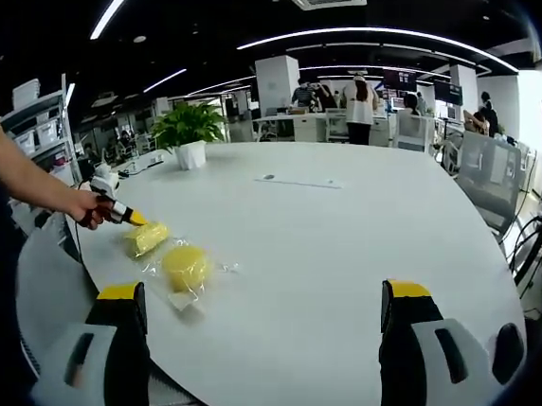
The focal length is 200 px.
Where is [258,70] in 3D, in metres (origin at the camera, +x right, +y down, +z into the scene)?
(-0.353, -3.978, 5.040)

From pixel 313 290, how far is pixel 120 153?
22.976 ft

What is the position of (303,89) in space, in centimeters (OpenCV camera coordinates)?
(73.1, -246.3, 380.4)

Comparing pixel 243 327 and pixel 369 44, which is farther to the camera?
pixel 369 44

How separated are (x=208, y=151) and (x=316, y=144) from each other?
2.204 feet

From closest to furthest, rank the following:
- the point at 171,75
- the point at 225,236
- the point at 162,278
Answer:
1. the point at 162,278
2. the point at 225,236
3. the point at 171,75

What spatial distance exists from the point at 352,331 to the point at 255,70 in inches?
258.10

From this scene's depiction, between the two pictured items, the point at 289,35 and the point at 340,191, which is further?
the point at 289,35

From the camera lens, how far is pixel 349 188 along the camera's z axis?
1.766ft

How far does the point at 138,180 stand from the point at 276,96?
5.35m

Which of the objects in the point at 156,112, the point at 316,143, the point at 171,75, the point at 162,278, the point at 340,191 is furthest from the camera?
the point at 156,112

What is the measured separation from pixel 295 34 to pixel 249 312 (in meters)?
4.44

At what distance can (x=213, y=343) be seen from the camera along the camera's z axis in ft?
0.65

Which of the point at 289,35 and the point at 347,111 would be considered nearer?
the point at 347,111

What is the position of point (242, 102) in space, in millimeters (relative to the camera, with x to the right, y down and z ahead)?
(-923, -3270, 5880)

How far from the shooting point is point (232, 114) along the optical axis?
6.10m

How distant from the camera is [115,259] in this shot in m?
0.34

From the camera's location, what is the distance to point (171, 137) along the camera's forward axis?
79.5 centimetres

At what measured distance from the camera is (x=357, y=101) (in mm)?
2172

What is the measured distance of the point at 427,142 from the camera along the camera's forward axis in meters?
1.81

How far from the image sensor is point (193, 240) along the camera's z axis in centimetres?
39.8

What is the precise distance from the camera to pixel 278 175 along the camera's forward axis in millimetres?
690

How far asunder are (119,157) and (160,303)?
6859 millimetres
